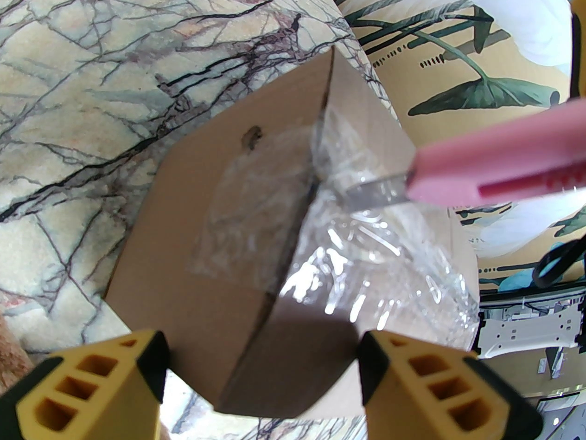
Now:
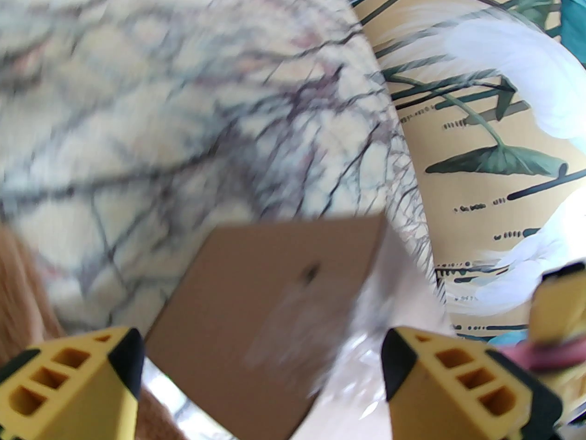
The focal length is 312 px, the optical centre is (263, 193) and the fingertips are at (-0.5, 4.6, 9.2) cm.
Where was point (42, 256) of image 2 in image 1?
[1, 286]
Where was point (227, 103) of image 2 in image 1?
[171, 76]
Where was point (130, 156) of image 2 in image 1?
[68, 159]
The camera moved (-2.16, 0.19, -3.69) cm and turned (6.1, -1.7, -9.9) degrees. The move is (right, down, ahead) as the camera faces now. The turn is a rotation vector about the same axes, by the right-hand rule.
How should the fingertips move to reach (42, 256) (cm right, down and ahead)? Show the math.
In image 1: (1, 286)
Lens distortion: too large to triangulate
Depth by eye ≈ 17.4 cm
Right of the camera ≈ -15.8 cm
Down from the camera ≈ 4.5 cm
Offset = (right, down, depth) - fingertips = (-15.8, 4.5, 17.4) - (-0.5, 4.6, 9.2) = (-15.3, -0.1, 8.2) cm
If I closed now, would that point be between the fingertips? no
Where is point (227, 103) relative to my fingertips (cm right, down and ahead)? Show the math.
In image 1: (171, 76)
Lens distortion: too large to triangulate
Depth by eye ≈ 30.1 cm
Right of the camera ≈ -3.6 cm
Down from the camera ≈ -9.0 cm
Offset = (right, down, depth) - fingertips = (-3.6, -9.0, 30.1) - (-0.5, 4.6, 9.2) = (-3.1, -13.6, 20.9) cm
If I closed now, would that point be between the fingertips? no
